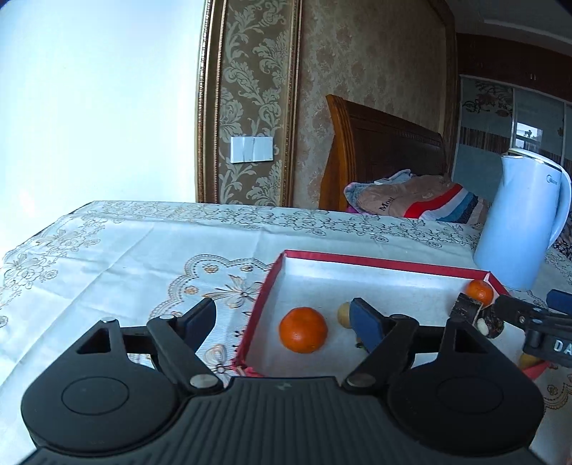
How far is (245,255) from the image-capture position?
0.398m

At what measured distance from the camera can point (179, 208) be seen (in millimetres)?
573

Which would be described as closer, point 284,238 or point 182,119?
point 284,238

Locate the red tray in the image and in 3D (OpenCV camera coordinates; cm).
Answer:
[263, 299], at (-2.0, 6.2, 26.6)

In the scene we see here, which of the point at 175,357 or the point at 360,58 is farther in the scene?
the point at 360,58

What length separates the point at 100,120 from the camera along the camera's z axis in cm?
59.7

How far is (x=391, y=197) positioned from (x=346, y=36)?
87.2 centimetres

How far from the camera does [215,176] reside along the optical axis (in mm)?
848

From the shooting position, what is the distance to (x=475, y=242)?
50.8cm

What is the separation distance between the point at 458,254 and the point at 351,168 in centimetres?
80.8

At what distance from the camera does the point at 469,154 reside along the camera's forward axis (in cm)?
278.5

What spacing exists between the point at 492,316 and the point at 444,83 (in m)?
2.857

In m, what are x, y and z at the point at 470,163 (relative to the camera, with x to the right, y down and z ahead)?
(2.482, -0.984, 2.806)

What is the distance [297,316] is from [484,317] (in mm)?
219

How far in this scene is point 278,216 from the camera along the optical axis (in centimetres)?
56.4

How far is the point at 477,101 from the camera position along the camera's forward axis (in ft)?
8.072

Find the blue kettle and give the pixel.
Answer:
[518,222]

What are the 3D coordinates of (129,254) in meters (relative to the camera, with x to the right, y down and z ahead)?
(-0.238, 0.025, 0.369)

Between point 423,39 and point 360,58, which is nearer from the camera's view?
point 360,58
